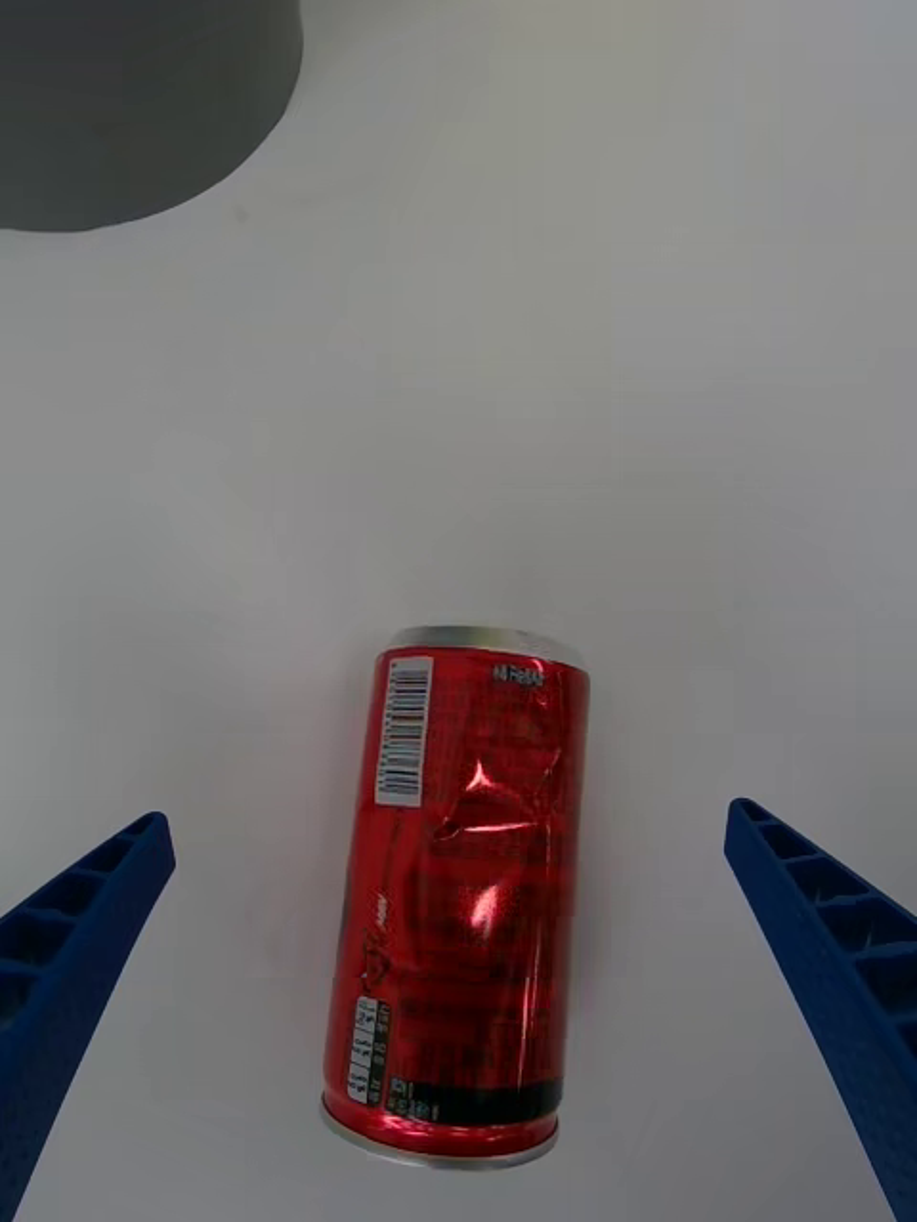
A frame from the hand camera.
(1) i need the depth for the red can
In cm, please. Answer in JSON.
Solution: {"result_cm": 14.7}
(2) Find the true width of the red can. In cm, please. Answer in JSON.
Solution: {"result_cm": 4.8}
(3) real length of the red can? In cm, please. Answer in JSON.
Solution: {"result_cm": 10.4}
